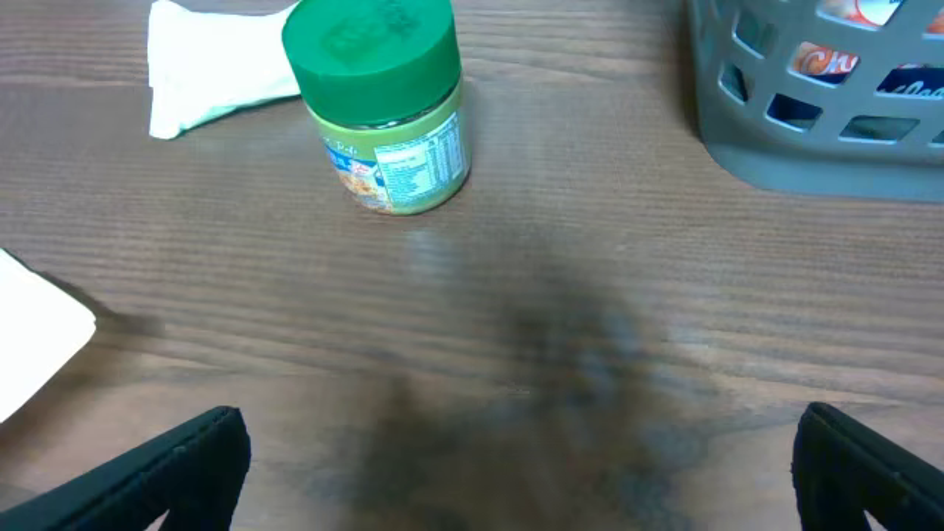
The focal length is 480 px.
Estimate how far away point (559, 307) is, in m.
0.206
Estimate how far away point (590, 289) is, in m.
0.209
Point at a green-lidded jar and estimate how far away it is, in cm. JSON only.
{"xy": [372, 49], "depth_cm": 17.5}
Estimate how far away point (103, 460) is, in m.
0.184
